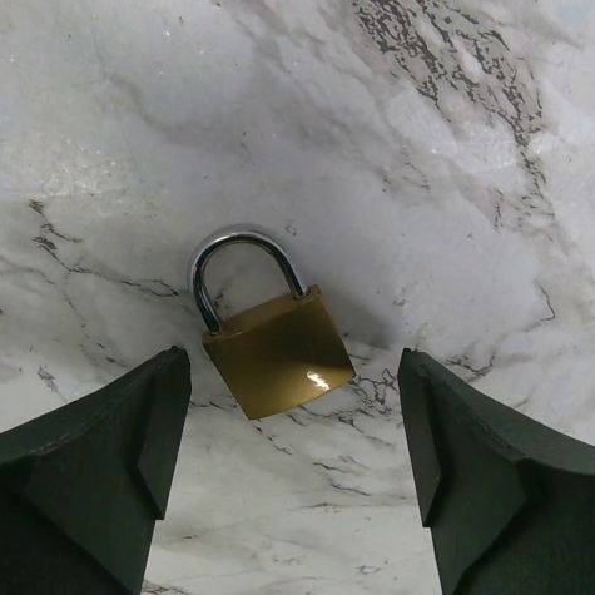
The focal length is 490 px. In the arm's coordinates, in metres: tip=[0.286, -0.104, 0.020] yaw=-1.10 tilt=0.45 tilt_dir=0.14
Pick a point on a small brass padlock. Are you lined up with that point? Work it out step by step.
Small brass padlock: pixel (279, 356)
Spot straight below the gripper: (293, 362)
Gap right in the picture ≈ -0.005 m
Gap up in the picture ≈ 0.004 m
Picture right, in the arm's axes = (cos(yaw), sin(yaw)) = (cos(-1.10), sin(-1.10)) = (0.454, -0.891)
Picture up, in the arm's axes = (-sin(yaw), cos(yaw)) = (0.891, 0.454)
Move = gap right * picture right + gap up * picture up = -0.005 * (0.454, -0.891) + 0.004 * (0.891, 0.454) = (0.001, 0.006) m
New position = tip + move = (0.286, -0.104) + (0.001, 0.006) = (0.287, -0.098) m
Distance to move = sqrt(0.001^2 + 0.006^2) = 0.006 m
Lined up (within 0.02 m)? 0.006 < 0.02, so yes
